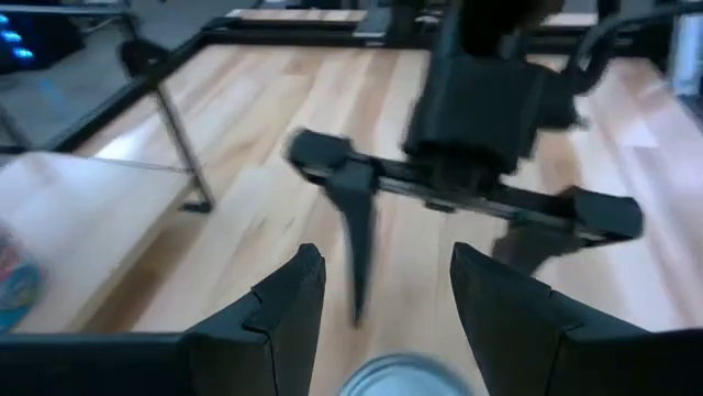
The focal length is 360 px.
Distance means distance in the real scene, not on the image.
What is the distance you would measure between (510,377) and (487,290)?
0.018 metres

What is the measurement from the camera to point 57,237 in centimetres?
27.3

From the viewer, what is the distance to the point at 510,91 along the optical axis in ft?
0.446

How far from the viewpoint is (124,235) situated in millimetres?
273

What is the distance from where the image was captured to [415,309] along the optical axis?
0.264 m

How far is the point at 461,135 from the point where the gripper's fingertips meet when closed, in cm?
6.4

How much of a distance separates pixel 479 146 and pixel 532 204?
6.5cm

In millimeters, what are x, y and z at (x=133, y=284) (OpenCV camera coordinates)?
(-182, 68, 291)

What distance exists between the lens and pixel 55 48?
293.6 centimetres

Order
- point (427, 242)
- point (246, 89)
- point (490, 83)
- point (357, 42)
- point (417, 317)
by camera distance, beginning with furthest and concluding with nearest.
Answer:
1. point (357, 42)
2. point (246, 89)
3. point (427, 242)
4. point (417, 317)
5. point (490, 83)

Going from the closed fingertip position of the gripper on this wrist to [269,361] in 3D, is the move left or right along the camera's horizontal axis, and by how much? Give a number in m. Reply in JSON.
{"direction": "left", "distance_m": 0.024}

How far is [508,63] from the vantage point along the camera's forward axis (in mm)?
136

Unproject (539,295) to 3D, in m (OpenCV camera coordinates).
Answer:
(0.037, 0.019, 0.071)

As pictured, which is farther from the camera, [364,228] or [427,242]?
[427,242]

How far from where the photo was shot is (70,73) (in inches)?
104.18

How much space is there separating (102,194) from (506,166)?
32.7cm

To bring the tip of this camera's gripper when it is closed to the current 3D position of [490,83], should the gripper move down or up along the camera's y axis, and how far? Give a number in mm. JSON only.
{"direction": "up", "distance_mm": 65}

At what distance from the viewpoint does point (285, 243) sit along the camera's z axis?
316 millimetres

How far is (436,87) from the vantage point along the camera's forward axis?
145 millimetres

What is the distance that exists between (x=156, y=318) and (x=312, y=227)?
14.3 cm

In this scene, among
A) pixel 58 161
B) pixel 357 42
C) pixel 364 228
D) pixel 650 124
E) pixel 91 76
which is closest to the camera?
pixel 364 228

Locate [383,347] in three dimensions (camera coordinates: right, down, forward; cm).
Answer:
(2.0, 10.0, 24.5)

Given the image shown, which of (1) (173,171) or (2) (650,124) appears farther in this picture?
(2) (650,124)

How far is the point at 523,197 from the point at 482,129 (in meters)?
0.068

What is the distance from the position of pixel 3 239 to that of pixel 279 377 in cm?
25.2

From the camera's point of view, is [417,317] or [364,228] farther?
[417,317]

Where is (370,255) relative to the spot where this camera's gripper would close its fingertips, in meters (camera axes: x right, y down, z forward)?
(-0.001, 0.011, 0.088)
